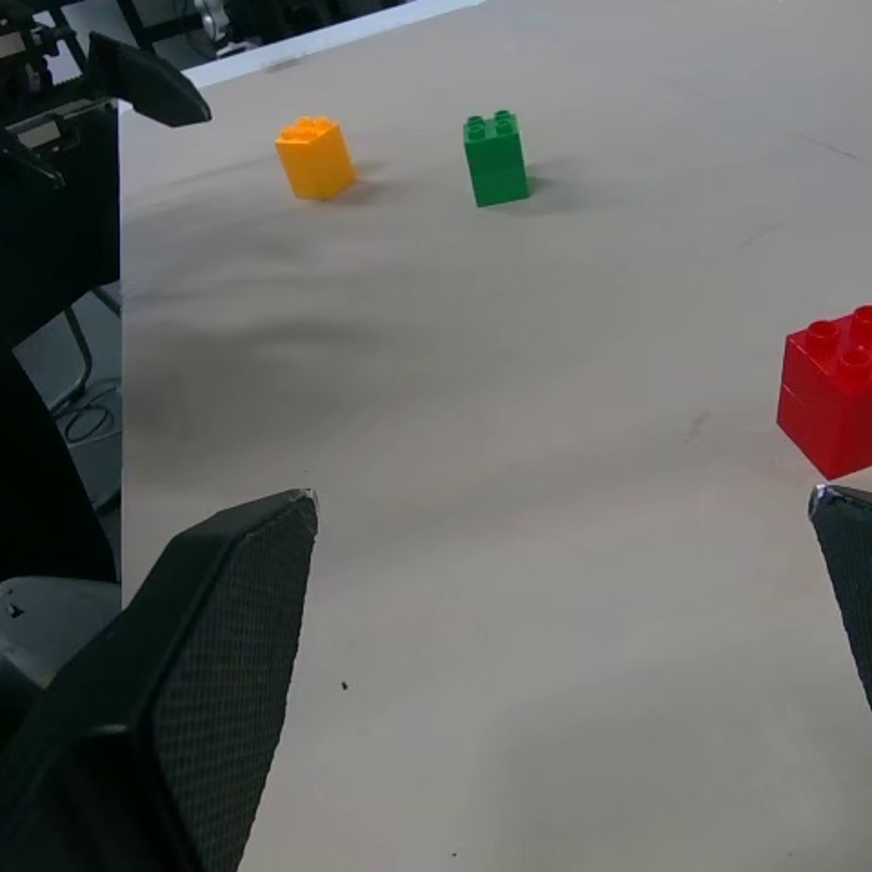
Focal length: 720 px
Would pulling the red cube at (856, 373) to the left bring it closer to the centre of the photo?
yes

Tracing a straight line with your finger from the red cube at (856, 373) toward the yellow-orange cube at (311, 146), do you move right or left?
left

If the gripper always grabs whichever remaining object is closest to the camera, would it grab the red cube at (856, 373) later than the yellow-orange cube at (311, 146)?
no

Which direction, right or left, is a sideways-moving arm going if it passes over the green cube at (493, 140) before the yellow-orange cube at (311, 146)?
left

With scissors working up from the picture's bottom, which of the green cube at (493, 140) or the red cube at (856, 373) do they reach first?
the red cube

